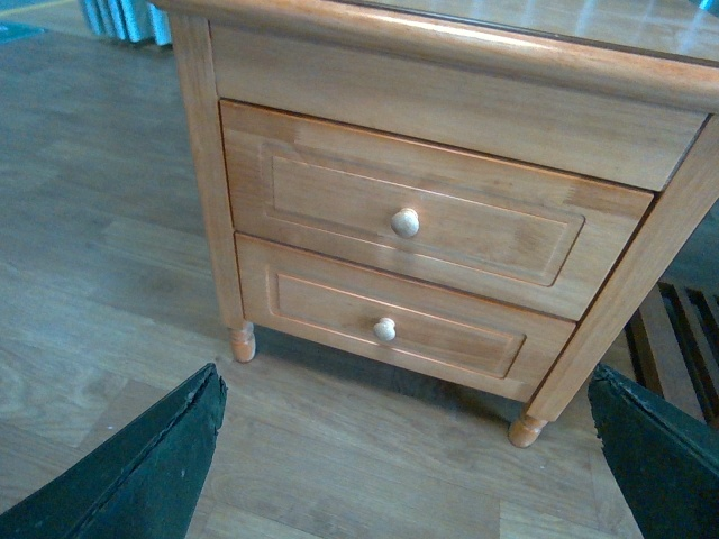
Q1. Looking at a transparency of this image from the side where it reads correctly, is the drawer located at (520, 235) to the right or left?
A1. Right.

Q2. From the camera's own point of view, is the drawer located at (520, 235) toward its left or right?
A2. Right.

